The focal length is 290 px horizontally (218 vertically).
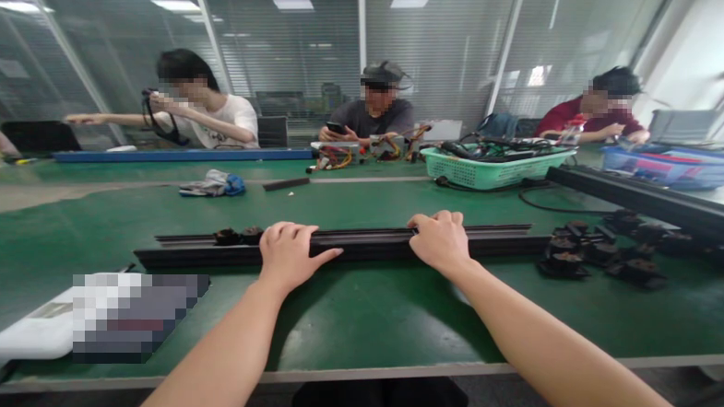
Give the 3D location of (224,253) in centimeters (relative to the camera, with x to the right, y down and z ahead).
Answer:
(-20.3, 9.9, 41.6)

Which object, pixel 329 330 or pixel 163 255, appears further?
pixel 163 255

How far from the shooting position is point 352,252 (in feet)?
1.396

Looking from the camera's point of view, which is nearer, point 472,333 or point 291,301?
point 472,333

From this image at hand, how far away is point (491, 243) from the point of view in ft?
1.462

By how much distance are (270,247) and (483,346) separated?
0.304 meters

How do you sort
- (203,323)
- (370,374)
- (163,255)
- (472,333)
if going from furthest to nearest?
(163,255) → (203,323) → (472,333) → (370,374)

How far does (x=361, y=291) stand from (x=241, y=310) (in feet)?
0.490

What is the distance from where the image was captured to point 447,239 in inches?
13.99

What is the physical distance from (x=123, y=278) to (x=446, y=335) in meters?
0.410

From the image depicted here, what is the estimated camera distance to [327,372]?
22.1cm

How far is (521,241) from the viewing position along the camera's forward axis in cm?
44.3

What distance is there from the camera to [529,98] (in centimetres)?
585.2

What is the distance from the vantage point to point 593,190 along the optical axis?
0.677m

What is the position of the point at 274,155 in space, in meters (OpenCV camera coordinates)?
(-0.375, -0.252, 1.354)

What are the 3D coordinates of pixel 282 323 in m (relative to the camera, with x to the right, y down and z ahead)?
(-0.090, 0.179, 0.293)

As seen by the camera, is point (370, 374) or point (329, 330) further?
point (329, 330)

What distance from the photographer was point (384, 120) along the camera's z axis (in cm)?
185.0

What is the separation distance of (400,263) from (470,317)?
0.143 metres

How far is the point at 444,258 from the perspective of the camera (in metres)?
0.331

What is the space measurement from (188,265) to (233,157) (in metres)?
1.057

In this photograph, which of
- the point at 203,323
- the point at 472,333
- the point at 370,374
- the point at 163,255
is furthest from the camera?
the point at 163,255

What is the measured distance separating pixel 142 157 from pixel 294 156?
669mm
